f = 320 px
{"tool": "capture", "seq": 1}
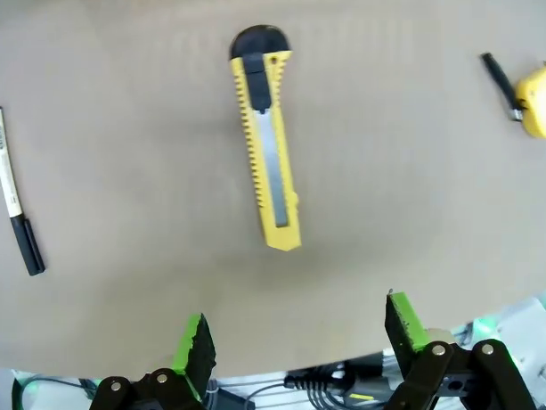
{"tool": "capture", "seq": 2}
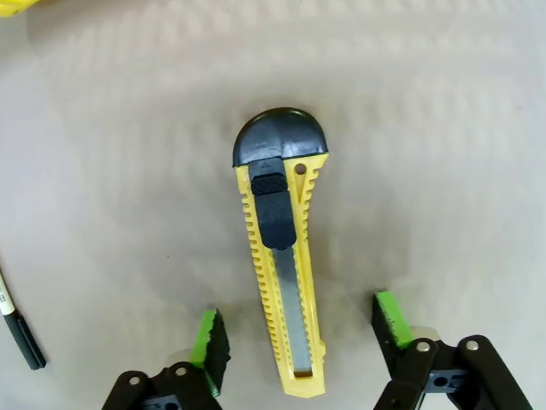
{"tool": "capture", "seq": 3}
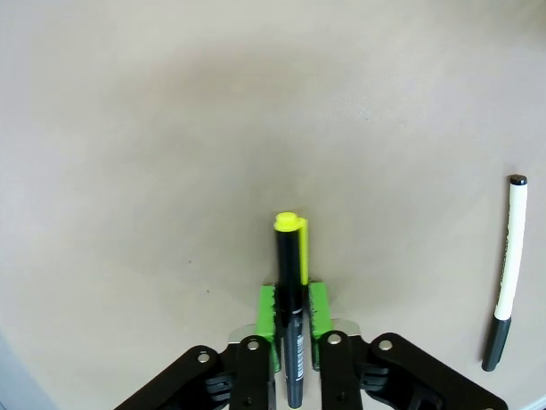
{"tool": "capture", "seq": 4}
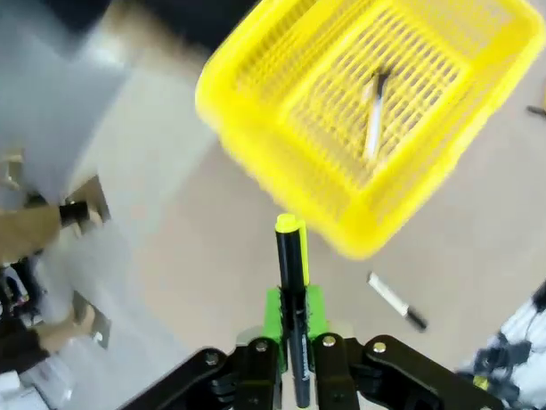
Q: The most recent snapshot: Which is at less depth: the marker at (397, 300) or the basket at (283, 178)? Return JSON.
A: {"result": "basket"}
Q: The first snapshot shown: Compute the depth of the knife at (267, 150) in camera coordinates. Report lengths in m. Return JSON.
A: {"result_m": 0.201}
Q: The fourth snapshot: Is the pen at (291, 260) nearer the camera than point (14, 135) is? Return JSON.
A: {"result": true}
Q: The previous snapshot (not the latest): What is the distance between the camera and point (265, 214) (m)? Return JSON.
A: {"result_m": 0.144}
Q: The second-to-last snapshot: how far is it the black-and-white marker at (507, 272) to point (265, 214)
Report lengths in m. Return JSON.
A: {"result_m": 0.142}
